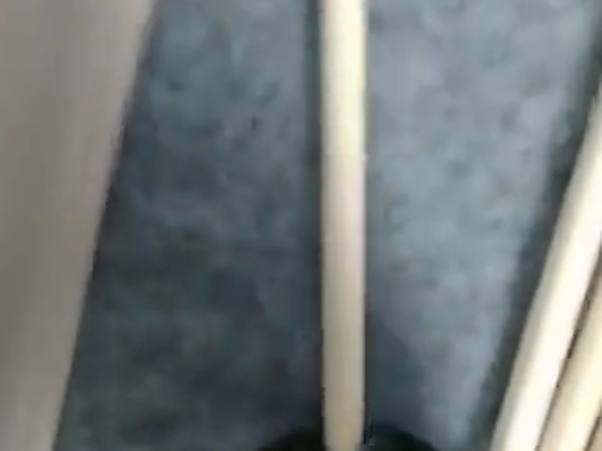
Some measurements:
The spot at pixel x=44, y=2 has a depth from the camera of 11.7 centimeters.
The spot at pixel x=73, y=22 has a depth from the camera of 11.9 centimeters.
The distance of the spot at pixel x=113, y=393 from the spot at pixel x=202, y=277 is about 2.5 centimeters.
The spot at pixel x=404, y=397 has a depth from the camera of 12.7 centimeters.
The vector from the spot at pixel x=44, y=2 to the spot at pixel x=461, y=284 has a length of 7.0 centimeters.
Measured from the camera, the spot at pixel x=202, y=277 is 12.8 centimeters away.
